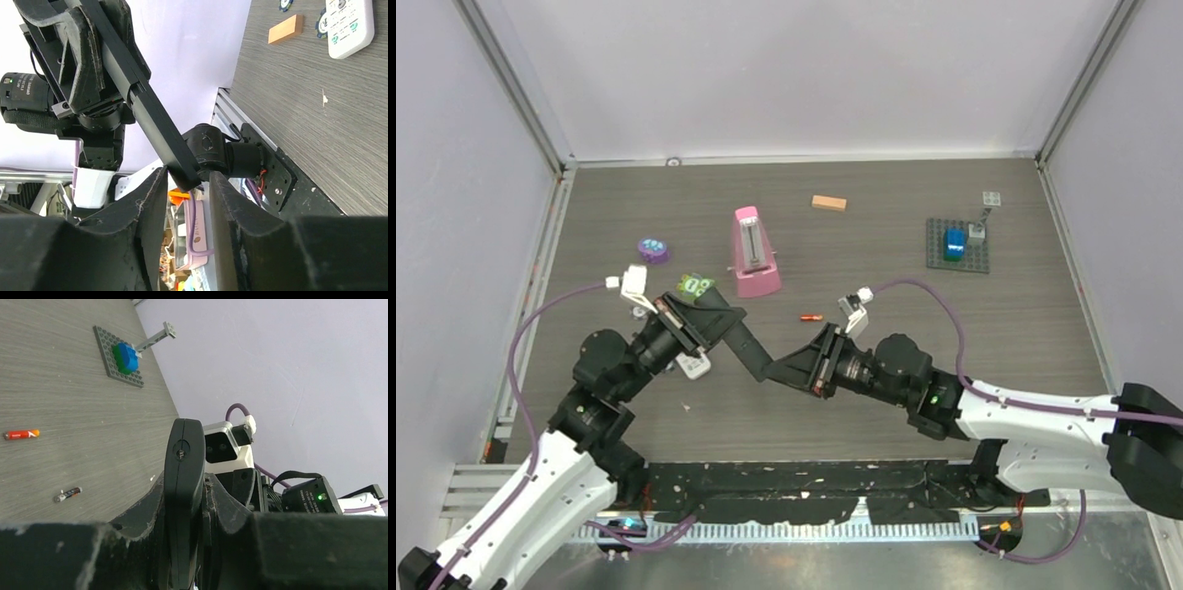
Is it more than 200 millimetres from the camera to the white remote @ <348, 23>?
Yep.
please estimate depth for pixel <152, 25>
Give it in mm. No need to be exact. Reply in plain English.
Pixel <152, 25> lies at roughly 609 millimetres from the camera.
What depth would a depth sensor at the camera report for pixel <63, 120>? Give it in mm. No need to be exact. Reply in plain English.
Along the camera's viewing axis, pixel <63, 120> is 296 millimetres out.
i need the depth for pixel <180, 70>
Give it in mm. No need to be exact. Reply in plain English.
The z-distance from the camera to pixel <180, 70> is 672 millimetres.
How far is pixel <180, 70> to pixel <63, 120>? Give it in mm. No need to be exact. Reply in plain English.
The straight-line distance between pixel <180, 70> and pixel <63, 120> is 426 millimetres.
